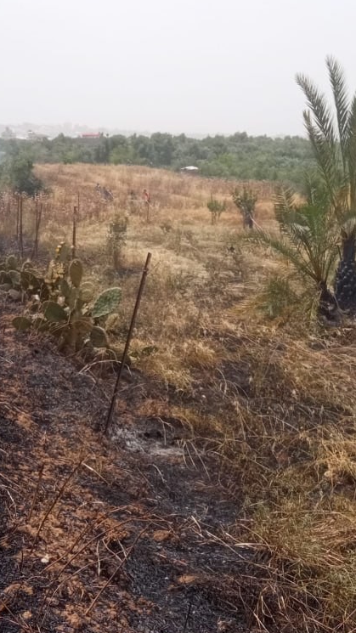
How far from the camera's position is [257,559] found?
10.6 ft

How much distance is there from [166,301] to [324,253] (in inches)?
77.4

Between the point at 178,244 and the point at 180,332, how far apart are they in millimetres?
5303

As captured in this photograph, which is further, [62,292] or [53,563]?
[62,292]

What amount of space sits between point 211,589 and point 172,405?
2.19 m

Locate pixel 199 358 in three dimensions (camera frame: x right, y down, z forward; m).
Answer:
(0.20, 0.39, 5.98)

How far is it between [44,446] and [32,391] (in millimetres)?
813

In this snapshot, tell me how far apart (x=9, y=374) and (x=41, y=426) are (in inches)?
32.2

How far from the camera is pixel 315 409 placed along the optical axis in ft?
17.1

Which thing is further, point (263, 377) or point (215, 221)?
point (215, 221)

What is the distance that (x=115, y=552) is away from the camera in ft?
9.94

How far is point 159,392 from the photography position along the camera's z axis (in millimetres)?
5240

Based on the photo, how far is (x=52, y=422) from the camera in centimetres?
427

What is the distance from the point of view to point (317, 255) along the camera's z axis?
300 inches

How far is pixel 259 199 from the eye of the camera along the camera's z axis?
18.2 metres

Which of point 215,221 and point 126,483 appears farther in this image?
point 215,221

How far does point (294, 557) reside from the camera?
3.19 metres

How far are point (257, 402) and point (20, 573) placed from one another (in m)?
2.92

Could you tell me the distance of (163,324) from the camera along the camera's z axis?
274 inches

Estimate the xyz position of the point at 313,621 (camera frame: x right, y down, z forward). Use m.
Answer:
(0.62, 1.39, 2.83)

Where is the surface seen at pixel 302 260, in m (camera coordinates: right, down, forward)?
(1.52, -0.67, 7.93)

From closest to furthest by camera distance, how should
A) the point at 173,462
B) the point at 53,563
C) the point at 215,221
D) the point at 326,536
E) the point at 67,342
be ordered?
1. the point at 53,563
2. the point at 326,536
3. the point at 173,462
4. the point at 67,342
5. the point at 215,221

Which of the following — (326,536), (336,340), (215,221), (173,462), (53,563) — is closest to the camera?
(53,563)
